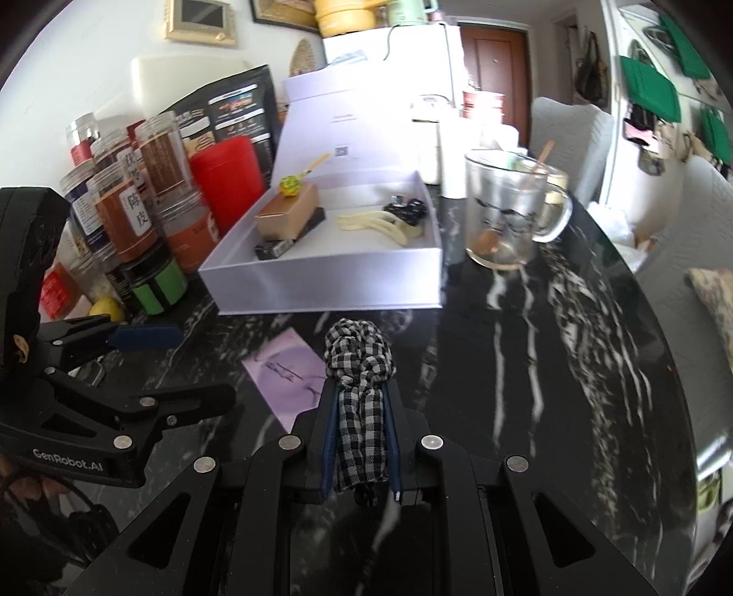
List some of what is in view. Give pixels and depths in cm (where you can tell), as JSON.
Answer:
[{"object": "lilac card", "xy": [287, 374], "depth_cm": 19.2}, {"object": "lemon", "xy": [108, 307]}, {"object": "dark clip", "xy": [408, 209], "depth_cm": 28.3}, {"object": "red canister", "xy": [227, 181], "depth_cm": 32.7}, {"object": "tan carton", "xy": [289, 216], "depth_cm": 29.8}, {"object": "small black box", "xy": [275, 248], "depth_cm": 32.4}]

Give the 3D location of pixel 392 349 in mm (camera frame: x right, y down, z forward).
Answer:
(25, 28, 216)

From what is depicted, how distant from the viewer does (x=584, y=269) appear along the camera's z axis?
0.249m

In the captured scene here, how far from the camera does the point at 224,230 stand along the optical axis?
372mm

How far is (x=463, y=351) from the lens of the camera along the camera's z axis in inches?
8.00

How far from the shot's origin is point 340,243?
0.334m

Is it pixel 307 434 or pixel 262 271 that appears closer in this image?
pixel 307 434

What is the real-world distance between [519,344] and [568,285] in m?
0.111

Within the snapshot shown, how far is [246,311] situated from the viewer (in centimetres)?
26.9

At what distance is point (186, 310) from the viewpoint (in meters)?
0.294

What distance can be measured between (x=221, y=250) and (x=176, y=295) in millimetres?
95

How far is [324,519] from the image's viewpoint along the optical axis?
131 millimetres

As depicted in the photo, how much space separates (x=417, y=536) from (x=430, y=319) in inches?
6.55

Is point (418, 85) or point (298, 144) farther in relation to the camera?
point (418, 85)

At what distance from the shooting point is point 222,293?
0.837 feet

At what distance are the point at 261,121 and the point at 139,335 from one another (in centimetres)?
41.0

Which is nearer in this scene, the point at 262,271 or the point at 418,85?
the point at 262,271

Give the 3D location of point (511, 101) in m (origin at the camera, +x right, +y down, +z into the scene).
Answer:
(1.947, -2.712, 2.471)
